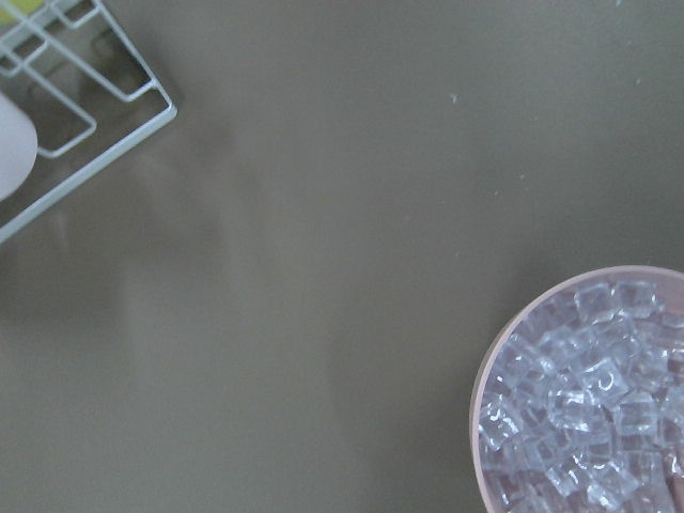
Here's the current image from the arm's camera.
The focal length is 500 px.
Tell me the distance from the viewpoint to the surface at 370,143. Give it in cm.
41
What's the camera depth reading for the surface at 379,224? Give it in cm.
40
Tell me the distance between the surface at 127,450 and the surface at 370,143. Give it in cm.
31
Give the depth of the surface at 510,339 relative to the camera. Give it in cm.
31
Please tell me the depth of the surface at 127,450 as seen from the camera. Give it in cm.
38
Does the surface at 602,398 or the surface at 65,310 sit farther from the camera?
surface at 65,310
